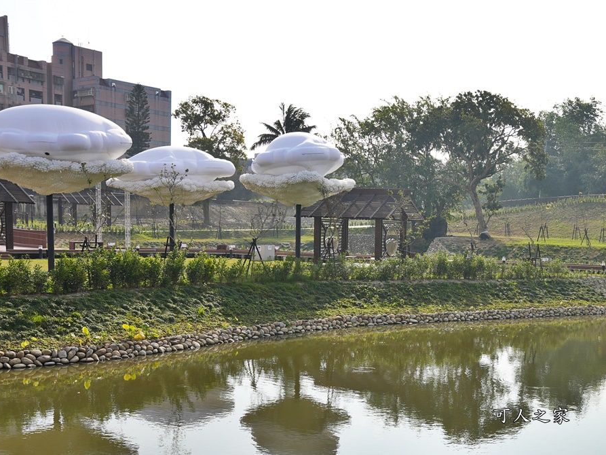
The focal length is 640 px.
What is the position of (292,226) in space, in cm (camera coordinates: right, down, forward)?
(-85, -8, 5312)

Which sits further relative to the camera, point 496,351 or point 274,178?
point 274,178

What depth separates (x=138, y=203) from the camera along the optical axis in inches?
2063

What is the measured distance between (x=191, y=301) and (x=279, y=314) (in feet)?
8.91

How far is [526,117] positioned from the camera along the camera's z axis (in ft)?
151

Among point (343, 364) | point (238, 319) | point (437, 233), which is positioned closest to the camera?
point (343, 364)

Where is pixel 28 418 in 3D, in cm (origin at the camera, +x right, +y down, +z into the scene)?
(-448, 312, 1040)

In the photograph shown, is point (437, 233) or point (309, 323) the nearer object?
point (309, 323)

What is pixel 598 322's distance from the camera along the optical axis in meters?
22.9

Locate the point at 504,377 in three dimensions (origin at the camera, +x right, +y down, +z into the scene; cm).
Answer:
(445, 332, 1434)

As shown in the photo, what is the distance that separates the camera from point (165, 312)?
16.8 m

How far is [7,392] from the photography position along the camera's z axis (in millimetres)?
11639

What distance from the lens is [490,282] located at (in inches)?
986

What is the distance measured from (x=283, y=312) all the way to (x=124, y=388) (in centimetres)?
729

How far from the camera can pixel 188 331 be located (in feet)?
54.2

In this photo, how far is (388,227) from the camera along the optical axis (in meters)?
29.5

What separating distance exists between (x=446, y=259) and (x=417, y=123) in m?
25.5

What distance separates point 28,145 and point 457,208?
38748mm

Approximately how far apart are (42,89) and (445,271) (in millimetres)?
57408

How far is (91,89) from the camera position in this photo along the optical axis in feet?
231

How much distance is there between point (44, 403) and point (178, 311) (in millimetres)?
6125

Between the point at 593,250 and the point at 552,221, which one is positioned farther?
the point at 552,221

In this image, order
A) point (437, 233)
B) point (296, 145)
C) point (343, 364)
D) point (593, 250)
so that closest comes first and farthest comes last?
point (343, 364), point (296, 145), point (593, 250), point (437, 233)
